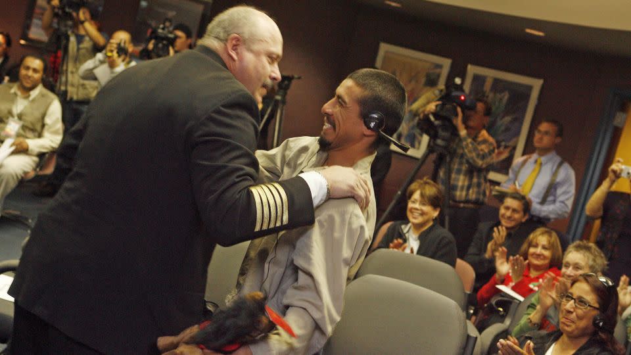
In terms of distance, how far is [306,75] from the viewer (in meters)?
8.28

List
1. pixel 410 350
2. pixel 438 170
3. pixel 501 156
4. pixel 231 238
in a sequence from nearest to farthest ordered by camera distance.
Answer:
pixel 231 238 → pixel 410 350 → pixel 438 170 → pixel 501 156

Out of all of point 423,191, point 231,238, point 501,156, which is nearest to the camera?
point 231,238

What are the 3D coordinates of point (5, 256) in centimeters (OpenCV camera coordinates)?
(-196, 50, 448)

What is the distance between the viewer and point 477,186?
204 inches

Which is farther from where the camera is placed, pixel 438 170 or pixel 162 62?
pixel 438 170

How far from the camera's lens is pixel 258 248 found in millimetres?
1717

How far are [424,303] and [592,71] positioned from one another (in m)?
6.10

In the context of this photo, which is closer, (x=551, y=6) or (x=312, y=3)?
(x=551, y=6)

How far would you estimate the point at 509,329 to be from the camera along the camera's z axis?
11.6ft

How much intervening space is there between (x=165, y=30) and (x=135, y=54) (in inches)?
72.5

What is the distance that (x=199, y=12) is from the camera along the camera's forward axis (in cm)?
789

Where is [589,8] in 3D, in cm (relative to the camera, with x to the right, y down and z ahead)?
(227, -139, 585)

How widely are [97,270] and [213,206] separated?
0.32m

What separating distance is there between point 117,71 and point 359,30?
3.75 meters

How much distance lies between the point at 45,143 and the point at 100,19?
3.14 meters

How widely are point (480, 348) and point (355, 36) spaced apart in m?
6.42

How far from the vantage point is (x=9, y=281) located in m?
2.51

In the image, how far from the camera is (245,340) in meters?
1.42

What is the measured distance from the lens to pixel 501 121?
7.95 m

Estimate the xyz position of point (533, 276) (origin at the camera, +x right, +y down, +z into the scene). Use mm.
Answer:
(1264, 574, 4105)

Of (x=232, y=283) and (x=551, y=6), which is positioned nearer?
(x=232, y=283)

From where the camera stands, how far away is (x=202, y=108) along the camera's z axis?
4.71 feet
